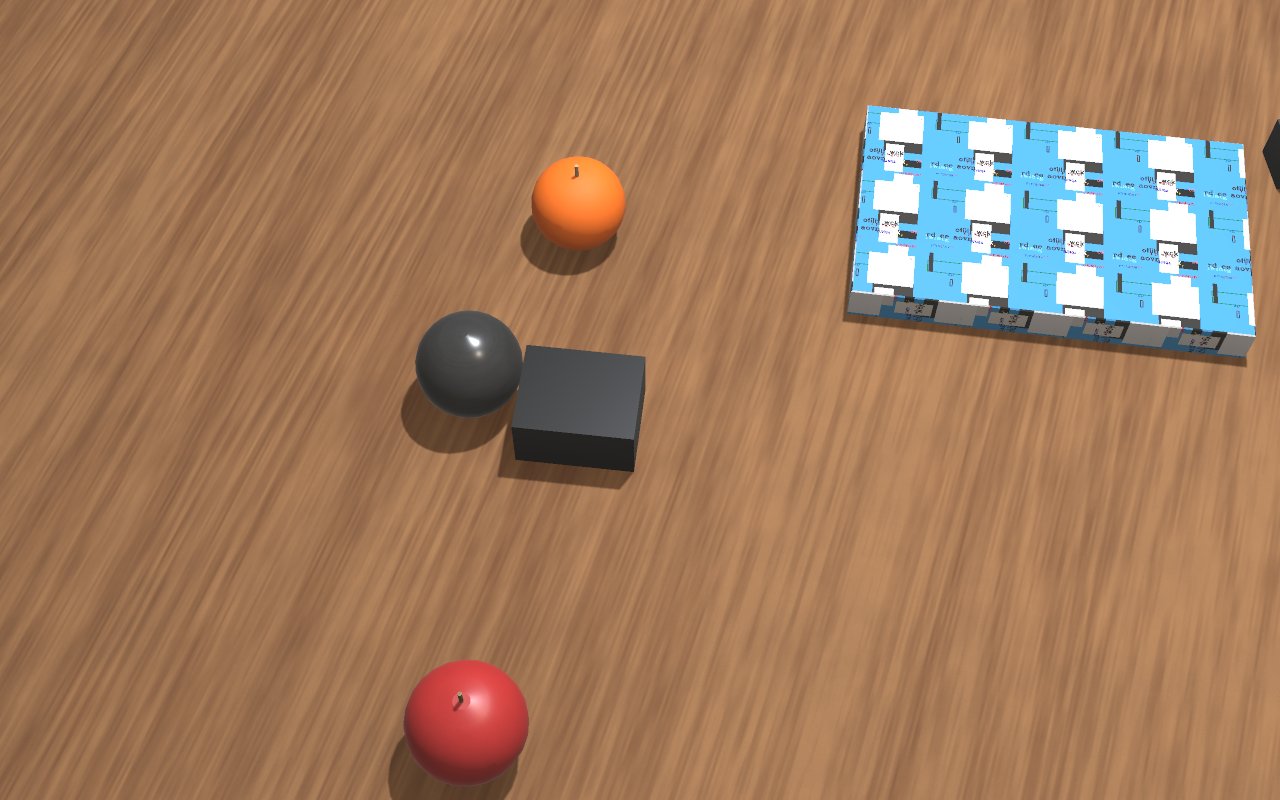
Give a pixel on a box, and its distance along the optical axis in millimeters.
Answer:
[1053,232], 1111 millimeters

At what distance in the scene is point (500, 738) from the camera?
0.90 metres

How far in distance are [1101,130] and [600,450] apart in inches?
16.69

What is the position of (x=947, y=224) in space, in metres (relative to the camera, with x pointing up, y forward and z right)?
(0.116, 1.115, 0.203)

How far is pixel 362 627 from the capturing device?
38.98 inches

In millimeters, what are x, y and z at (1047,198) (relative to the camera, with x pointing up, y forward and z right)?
(135, 1126, 272)

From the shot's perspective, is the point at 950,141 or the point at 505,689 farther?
the point at 950,141

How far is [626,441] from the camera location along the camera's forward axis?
3.329ft

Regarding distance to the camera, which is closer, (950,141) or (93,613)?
(93,613)

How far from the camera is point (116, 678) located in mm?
973

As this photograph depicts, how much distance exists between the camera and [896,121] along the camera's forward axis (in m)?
1.16

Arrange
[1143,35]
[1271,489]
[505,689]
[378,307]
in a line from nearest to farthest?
[505,689] → [1271,489] → [378,307] → [1143,35]

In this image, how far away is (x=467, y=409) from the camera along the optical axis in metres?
1.03

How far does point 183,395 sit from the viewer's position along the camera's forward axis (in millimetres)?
1075

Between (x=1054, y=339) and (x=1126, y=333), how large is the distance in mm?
45

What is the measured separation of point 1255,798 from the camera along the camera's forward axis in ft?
3.07

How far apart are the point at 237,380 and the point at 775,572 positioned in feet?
1.20

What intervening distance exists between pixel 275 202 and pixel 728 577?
41.6 cm
